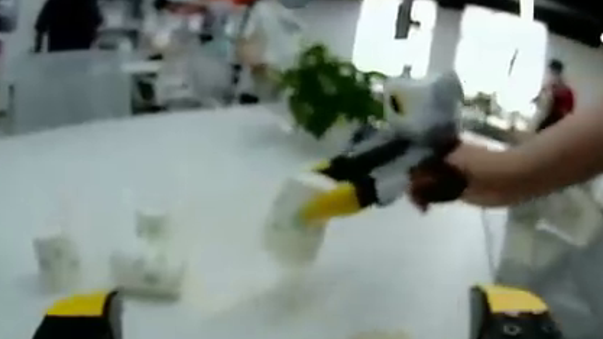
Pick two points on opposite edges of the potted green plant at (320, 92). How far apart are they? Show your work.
Physical span ≈ 31.0 cm
Edges: (283, 74), (376, 119)
Span in pixels = √((376 - 283)² + (119 - 74)²) = 103 px
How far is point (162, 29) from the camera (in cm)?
409.5
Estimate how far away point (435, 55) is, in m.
4.565
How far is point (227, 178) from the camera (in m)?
0.679
